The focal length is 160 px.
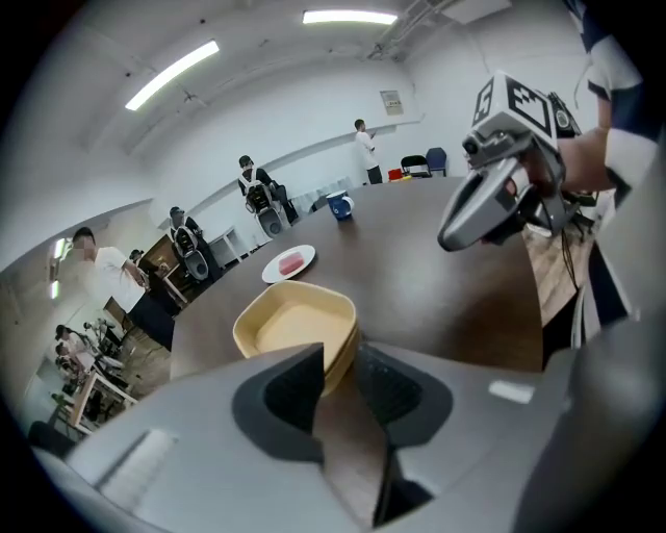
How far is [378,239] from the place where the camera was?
0.376m

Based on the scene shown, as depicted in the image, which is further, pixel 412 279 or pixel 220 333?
pixel 220 333

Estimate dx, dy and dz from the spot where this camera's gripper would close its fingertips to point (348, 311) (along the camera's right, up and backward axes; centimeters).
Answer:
(0.7, -0.5, -8.6)

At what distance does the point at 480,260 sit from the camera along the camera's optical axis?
21.3 centimetres

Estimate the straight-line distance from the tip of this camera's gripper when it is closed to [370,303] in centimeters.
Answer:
13.4

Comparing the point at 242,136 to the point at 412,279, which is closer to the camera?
the point at 412,279

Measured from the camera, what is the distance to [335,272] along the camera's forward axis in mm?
330

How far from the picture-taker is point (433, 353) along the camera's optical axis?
0.146 meters

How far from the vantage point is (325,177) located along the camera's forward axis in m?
2.841

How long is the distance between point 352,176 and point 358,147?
2.074 ft

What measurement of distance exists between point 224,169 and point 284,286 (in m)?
3.336

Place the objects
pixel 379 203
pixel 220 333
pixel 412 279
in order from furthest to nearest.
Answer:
pixel 379 203 → pixel 220 333 → pixel 412 279

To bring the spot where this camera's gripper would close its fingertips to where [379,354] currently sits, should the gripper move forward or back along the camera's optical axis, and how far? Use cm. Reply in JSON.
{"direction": "back", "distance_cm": 2.2}

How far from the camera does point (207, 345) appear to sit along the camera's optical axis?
27.4 centimetres

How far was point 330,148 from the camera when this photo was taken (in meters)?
2.586

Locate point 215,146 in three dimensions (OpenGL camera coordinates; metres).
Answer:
(-2.177, 2.169, -2.003)

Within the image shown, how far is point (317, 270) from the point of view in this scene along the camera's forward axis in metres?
0.358

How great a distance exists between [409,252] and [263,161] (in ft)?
10.450

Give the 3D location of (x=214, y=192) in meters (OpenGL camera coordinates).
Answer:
(-2.302, 1.405, -2.377)

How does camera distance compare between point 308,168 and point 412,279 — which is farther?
point 308,168

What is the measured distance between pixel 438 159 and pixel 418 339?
155.88 inches

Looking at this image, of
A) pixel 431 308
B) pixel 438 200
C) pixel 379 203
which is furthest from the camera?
pixel 379 203

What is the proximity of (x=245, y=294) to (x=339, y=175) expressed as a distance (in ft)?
10.308

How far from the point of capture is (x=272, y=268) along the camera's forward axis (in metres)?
0.424

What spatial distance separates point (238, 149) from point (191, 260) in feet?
6.926

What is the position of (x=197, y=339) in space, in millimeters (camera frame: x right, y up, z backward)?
(-352, -187, -298)

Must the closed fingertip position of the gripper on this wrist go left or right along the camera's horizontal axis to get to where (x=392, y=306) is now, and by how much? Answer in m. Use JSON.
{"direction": "right", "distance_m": 0.074}
